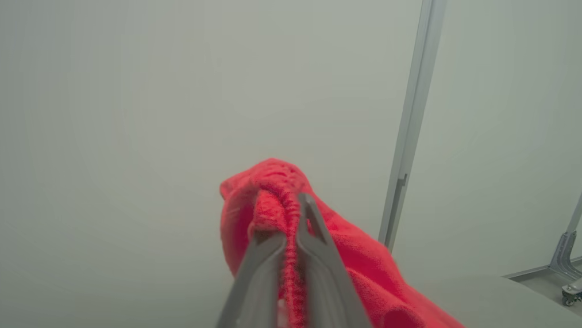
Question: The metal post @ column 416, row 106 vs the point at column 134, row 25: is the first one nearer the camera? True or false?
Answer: false

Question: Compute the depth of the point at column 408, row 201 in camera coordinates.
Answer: 75.6 cm

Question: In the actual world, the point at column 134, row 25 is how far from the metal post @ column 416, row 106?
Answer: 60.8 cm

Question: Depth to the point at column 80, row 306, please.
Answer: 52.5 cm

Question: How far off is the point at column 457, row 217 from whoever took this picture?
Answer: 83.1 cm

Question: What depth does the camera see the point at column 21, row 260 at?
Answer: 46.6 cm

